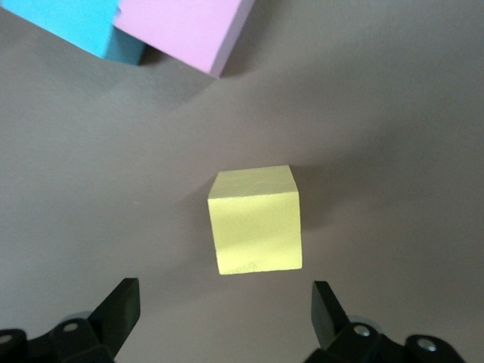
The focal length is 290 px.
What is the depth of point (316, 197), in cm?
25.8
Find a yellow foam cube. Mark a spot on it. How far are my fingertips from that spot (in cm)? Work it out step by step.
Where the fingertips would meet: pixel (226, 295), depth ≈ 16.4 cm
Yellow foam cube: pixel (252, 202), depth ≈ 19.1 cm
Ahead = object depth - fingertip depth = 19.1 - 16.4 = 2.7 cm
Right of the fingertips ≈ 1.6 cm
Down from the fingertips ≈ -5.1 cm
Total distance = √(ahead² + right² + down²) = √(2.7² + 1.6² + (-5.1)²) = 6.0 cm
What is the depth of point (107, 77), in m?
0.227
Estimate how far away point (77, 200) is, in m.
0.259
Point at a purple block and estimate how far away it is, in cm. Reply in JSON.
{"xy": [197, 32], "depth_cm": 16.4}
